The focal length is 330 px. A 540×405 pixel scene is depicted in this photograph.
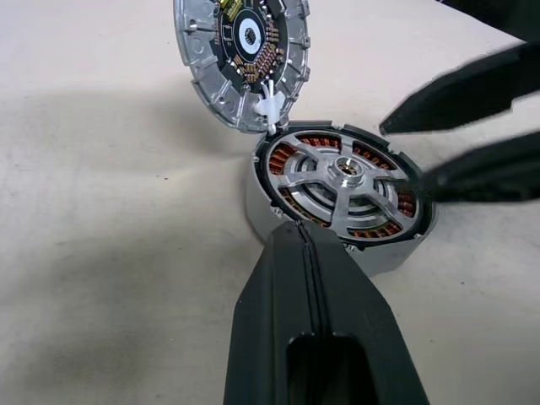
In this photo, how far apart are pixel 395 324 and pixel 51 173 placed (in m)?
0.178

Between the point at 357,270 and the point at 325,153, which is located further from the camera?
the point at 325,153

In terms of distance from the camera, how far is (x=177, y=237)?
156mm

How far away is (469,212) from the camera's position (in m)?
0.209

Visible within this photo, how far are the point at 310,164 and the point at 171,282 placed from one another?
89mm

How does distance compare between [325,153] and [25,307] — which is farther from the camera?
[325,153]

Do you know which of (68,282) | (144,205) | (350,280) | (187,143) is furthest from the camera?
(187,143)

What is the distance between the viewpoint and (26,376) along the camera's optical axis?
0.108 metres

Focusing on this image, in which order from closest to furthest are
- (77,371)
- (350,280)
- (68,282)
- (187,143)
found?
(350,280), (77,371), (68,282), (187,143)

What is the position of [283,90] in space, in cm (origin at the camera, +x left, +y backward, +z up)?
(-0.8, -18.6, 6.2)

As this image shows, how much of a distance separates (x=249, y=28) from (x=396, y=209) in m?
0.115

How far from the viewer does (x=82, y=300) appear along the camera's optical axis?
0.128 m

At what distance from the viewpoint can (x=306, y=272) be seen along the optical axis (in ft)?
0.230

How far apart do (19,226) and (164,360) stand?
91 mm

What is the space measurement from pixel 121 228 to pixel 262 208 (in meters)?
0.067

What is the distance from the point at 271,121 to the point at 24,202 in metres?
0.126

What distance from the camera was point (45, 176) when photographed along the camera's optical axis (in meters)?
0.168

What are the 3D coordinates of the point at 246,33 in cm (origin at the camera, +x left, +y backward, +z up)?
(1.1, -16.2, 8.3)

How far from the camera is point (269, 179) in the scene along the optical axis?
0.158 m

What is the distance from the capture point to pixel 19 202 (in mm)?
154

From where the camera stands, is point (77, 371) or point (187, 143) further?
point (187, 143)

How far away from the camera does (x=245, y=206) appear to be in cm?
17.9

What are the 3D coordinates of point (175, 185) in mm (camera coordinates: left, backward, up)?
(50, -180, 9)
